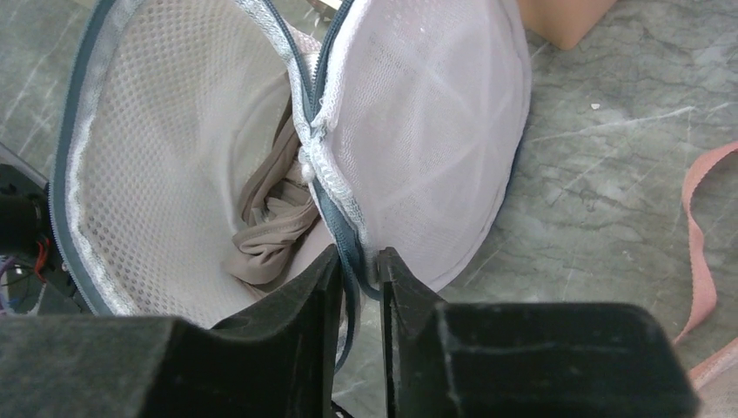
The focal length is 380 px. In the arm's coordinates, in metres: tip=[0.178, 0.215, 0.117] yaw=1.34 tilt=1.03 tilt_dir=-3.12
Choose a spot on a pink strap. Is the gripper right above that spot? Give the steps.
Pink strap: at (701, 235)
Where the gripper would land: (431, 251)
Offset right in the picture ≈ 0.140 m
Offset up in the picture ≈ 0.008 m
Picture right, in the arm's axes = (cos(yaw), sin(yaw)) = (cos(1.34), sin(1.34)) = (0.229, 0.973)
Picture up, in the arm's axes = (-sin(yaw), cos(yaw)) = (-0.973, 0.229)
Move = offset right × picture right + offset up × picture up = 0.140 × (0.229, 0.973) + 0.008 × (-0.973, 0.229) = (0.024, 0.138) m
New position = tip + move = (0.178, 0.215) + (0.024, 0.138) = (0.202, 0.353) m
Distance to move = √(0.024² + 0.138²) = 0.140 m
Lined up (within 0.02 m)? 0.140 ≥ 0.02, so no
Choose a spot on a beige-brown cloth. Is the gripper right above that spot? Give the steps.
Beige-brown cloth: at (270, 226)
Where the gripper would land: (431, 251)
Offset right in the picture ≈ -0.085 m
Offset up in the picture ≈ 0.016 m
Picture right, in the arm's axes = (cos(yaw), sin(yaw)) = (cos(1.34), sin(1.34)) = (0.229, 0.973)
Picture up, in the arm's axes = (-sin(yaw), cos(yaw)) = (-0.973, 0.229)
Move = offset right × picture right + offset up × picture up = -0.085 × (0.229, 0.973) + 0.016 × (-0.973, 0.229) = (-0.035, -0.079) m
New position = tip + move = (0.178, 0.215) + (-0.035, -0.079) = (0.143, 0.136) m
Distance to move = √((-0.035)² + (-0.079)²) = 0.086 m
Lined up (within 0.02 m)? 0.086 ≥ 0.02, so no
